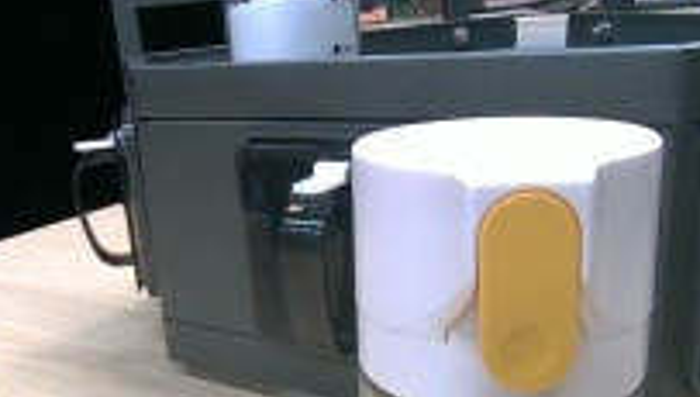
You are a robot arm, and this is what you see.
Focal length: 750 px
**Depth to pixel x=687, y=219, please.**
Looks like 21.1 cm.

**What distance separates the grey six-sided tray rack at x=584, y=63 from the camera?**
21.3 cm.

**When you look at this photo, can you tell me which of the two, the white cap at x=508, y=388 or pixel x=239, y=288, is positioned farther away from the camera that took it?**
Pixel x=239, y=288 is further.

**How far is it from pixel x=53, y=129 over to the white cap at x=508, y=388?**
~159.4 cm

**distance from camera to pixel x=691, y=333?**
Looks like 21.9 cm.

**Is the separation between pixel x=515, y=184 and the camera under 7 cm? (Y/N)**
N

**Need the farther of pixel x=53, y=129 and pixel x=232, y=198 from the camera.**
It's pixel x=53, y=129.

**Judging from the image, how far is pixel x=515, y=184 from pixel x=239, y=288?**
Roughly 19.4 cm.

